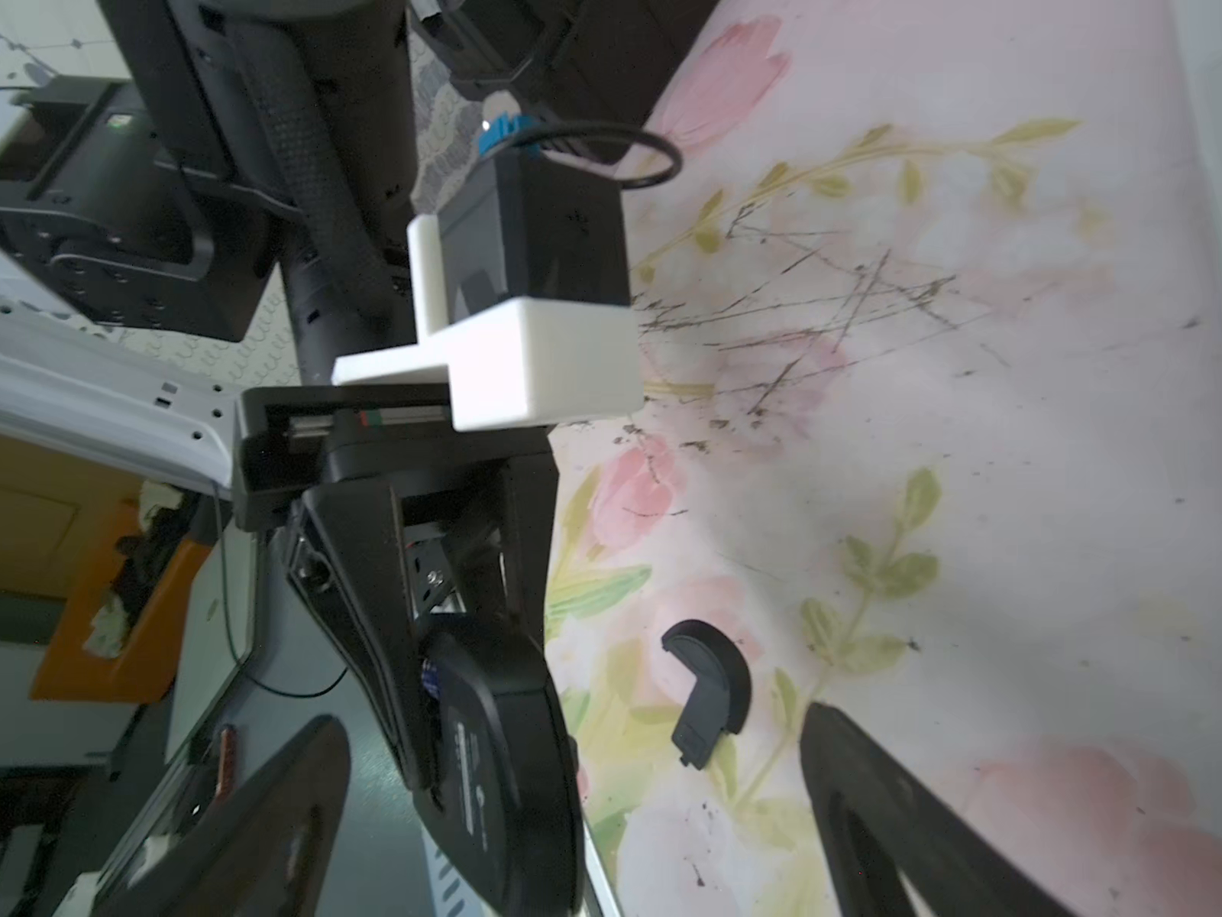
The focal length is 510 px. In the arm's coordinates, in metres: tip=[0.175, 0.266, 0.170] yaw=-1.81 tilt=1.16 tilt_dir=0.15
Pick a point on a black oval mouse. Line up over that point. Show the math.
Black oval mouse: pixel (502, 762)
Where the gripper would land: (847, 765)
Offset right in the picture ≈ -0.019 m
Offset up in the picture ≈ -0.003 m
Picture right, in the arm's axes = (cos(yaw), sin(yaw)) = (cos(-1.81), sin(-1.81)) = (-0.237, -0.972)
Picture up, in the arm's axes = (-sin(yaw), cos(yaw)) = (0.972, -0.237)
Move = offset right × picture right + offset up × picture up = -0.019 × (-0.237, -0.972) + (-0.003) × (0.972, -0.237) = (0.002, 0.019) m
Target = tip + move = (0.175, 0.266) + (0.002, 0.019) = (0.177, 0.285) m
Length of the move = √(0.002² + 0.019²) = 0.019 m
Lined up to begin with (within 0.02 m)? 0.019 < 0.02, so yes
